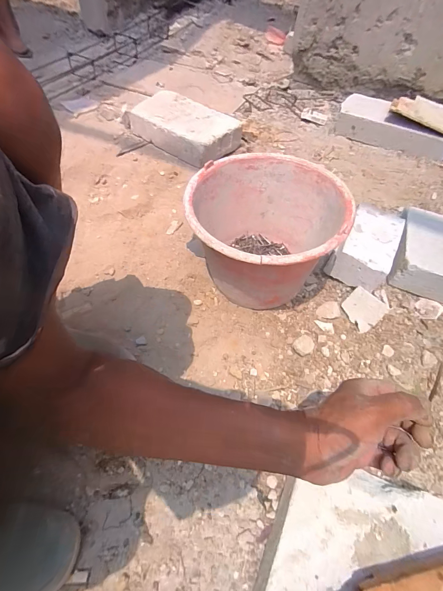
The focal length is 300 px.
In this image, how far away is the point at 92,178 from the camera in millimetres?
815

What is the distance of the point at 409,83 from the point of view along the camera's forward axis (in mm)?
1012

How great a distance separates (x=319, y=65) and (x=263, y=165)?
84.5 cm

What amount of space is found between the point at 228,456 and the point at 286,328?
0.35 m

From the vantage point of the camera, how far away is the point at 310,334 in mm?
583

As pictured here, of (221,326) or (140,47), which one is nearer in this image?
(221,326)

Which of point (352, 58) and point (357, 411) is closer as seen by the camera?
point (357, 411)

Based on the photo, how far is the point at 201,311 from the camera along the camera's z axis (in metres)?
0.60

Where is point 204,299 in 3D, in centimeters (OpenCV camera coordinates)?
(-3.5, 0.8, 62.3)

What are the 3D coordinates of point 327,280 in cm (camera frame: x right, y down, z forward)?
(23.2, -3.2, 64.9)

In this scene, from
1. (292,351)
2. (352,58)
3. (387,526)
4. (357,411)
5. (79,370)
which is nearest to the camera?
(357,411)

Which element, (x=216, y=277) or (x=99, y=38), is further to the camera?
(x=99, y=38)

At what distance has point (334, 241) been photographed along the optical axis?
1.439ft

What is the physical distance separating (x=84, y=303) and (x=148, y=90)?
1.03 meters

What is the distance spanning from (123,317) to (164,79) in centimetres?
118.0

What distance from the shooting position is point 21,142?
0.604 ft

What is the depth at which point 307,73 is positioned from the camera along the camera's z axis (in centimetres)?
115.3

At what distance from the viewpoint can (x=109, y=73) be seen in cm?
127.7

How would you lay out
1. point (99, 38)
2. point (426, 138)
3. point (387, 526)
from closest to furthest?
point (387, 526), point (426, 138), point (99, 38)

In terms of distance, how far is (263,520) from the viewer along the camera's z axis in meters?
0.43

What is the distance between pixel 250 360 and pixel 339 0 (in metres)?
1.17

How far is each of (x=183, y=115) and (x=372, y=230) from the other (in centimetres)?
66.3

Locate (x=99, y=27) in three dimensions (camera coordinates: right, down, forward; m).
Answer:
(-0.564, -1.236, 1.373)
